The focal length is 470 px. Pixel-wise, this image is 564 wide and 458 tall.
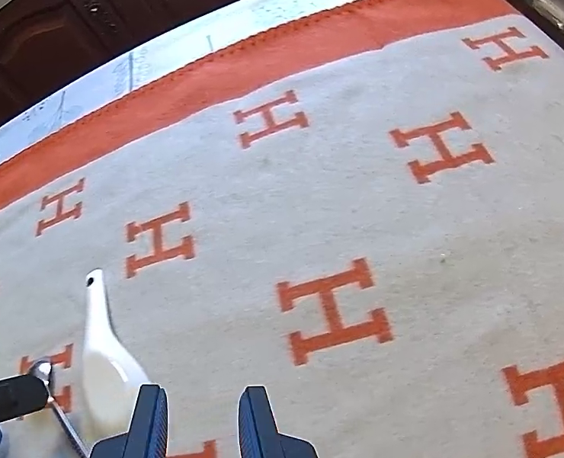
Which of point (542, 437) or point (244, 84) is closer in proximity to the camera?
point (542, 437)

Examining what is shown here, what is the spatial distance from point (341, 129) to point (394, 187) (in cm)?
5.9

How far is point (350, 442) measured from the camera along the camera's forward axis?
0.585 feet

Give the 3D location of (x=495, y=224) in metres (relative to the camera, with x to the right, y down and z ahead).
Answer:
(0.106, -0.005, 0.215)

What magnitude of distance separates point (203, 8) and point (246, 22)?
521 mm

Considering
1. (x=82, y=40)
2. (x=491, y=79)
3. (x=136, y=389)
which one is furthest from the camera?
(x=82, y=40)

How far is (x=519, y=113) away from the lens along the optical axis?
0.25 metres

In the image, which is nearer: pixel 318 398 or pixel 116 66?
pixel 318 398

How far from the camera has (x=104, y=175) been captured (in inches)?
13.55

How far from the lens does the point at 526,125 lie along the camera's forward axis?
0.24 meters

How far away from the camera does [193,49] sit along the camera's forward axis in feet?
1.38

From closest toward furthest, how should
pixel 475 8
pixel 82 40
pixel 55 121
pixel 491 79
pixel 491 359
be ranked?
pixel 491 359 < pixel 491 79 < pixel 475 8 < pixel 55 121 < pixel 82 40

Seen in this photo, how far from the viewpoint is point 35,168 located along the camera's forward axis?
0.40 meters

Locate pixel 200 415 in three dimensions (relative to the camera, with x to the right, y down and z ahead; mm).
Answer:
(-37, 88, 206)

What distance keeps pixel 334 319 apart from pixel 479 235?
0.270 ft

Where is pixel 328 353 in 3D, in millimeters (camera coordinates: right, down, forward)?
(22, 55, 205)

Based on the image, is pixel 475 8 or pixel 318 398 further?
pixel 475 8

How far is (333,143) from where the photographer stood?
11.05 inches

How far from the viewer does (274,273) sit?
240 millimetres

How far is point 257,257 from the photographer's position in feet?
0.82

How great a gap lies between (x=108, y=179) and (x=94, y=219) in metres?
0.04

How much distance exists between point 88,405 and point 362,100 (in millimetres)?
244

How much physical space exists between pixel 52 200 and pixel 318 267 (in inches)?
9.56
